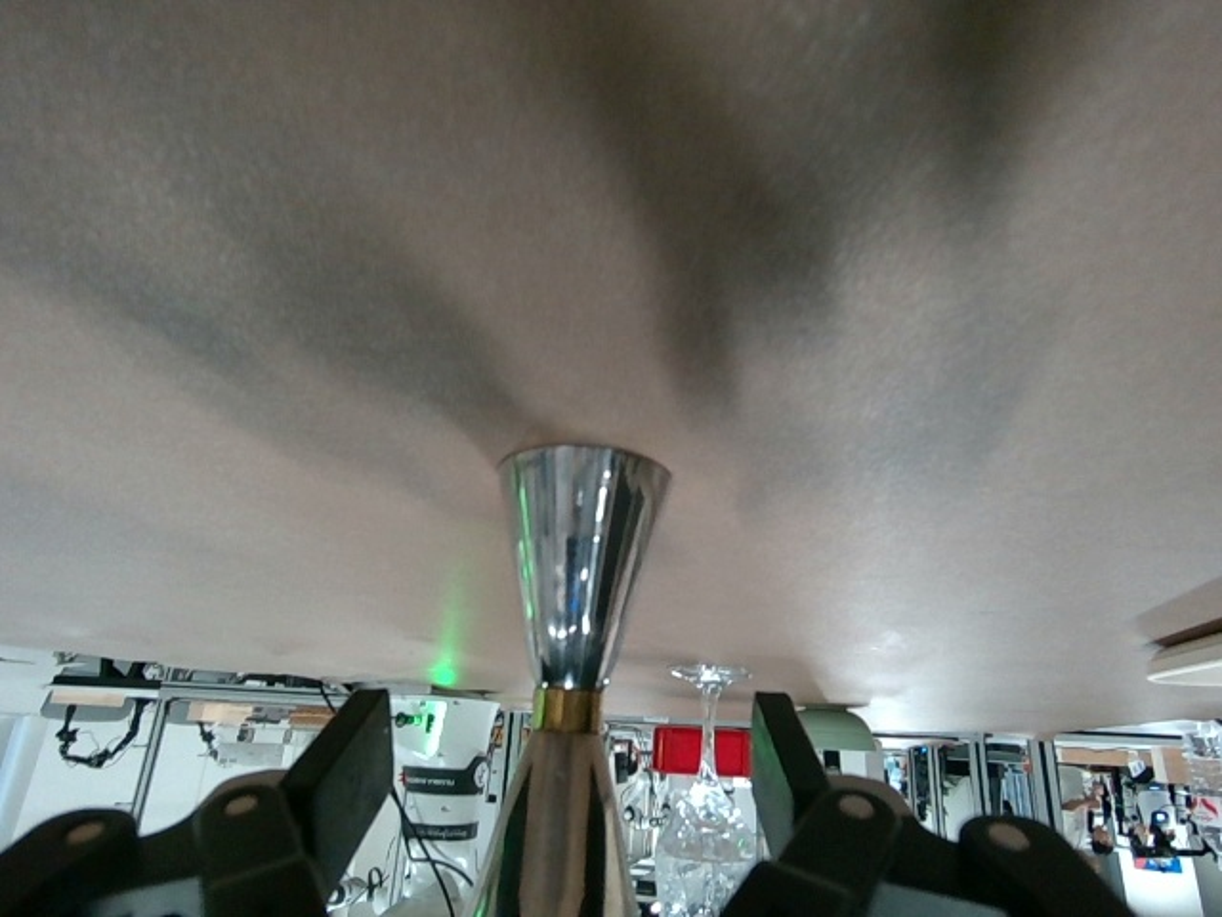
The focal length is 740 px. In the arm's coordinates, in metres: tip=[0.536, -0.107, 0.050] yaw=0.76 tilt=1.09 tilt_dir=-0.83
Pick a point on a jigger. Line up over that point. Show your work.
Jigger: at (583, 554)
Going straight down, the gripper lands at: (584, 495)
Gap right in the picture ≈ 0.003 m
Gap up in the picture ≈ 0.021 m (measured parallel to the ground, though from here the point appears below the landing spot)
Picture right, in the arm's axes = (cos(yaw), sin(yaw)) = (cos(0.76), sin(0.76)) = (0.725, 0.689)
Picture up, in the arm's axes = (-sin(yaw), cos(yaw)) = (-0.689, 0.725)
Move = gap right × picture right + gap up × picture up = 0.003 × (0.725, 0.689) + 0.021 × (-0.689, 0.725) = (-0.012, 0.017) m
New position = tip + move = (0.536, -0.107) + (-0.012, 0.017) = (0.524, -0.090) m
Length of the move = √((-0.012)² + 0.017²) = 0.021 m
Lined up before the move (within 0.02 m)? 0.021 ≥ 0.02, so no
